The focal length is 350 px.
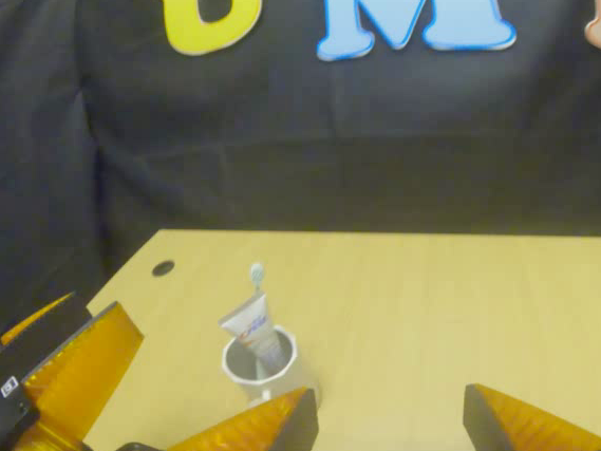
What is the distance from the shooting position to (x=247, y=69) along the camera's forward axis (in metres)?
0.623

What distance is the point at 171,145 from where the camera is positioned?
78.1 centimetres

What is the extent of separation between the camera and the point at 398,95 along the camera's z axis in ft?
1.755

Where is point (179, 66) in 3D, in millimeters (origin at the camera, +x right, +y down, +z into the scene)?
(-299, -402, 662)

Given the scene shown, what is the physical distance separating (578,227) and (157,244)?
932 millimetres

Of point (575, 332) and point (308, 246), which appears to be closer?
point (575, 332)

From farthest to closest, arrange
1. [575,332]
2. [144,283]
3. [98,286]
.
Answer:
[98,286] → [144,283] → [575,332]

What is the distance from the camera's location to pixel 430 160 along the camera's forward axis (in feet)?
1.883

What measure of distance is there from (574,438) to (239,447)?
113 millimetres

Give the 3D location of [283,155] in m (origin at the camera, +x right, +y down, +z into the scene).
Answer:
(-0.039, -0.162, 0.696)

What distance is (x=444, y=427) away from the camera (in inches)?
11.23

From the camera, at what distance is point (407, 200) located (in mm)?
639

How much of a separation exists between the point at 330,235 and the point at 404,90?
0.335 meters

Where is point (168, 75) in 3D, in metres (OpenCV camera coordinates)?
(-0.329, -0.387, 0.681)

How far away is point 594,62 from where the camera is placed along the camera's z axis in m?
0.337

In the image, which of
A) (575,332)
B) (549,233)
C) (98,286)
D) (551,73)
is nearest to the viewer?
(575,332)

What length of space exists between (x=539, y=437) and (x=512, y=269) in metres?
0.472

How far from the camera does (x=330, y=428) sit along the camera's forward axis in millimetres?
324

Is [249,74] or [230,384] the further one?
[249,74]

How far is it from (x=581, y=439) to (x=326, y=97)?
2.089 ft

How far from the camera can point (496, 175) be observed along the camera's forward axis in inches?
21.05

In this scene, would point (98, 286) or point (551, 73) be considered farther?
point (98, 286)

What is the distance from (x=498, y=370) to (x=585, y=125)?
0.478 meters
